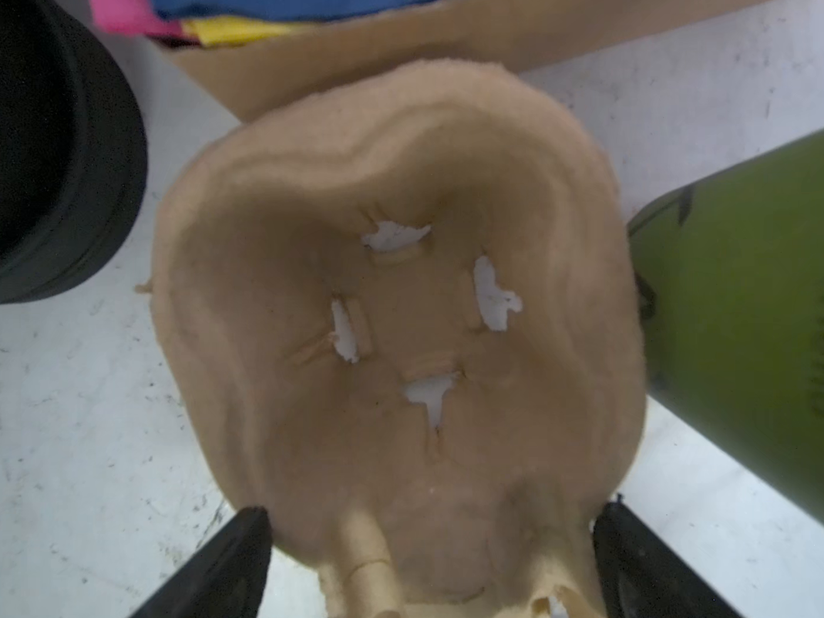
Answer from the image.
Query: am I lined up on the carrier at pixel [400, 322] to within 0.6 inches
Result: No.
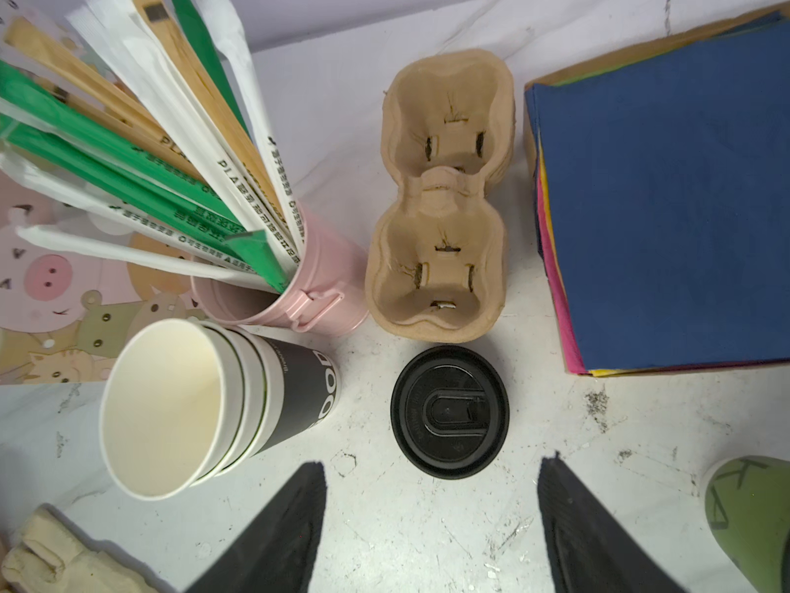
Query: am I lined up on the pulp carrier at pixel [442, 205] to within 0.5 inches
Result: No.
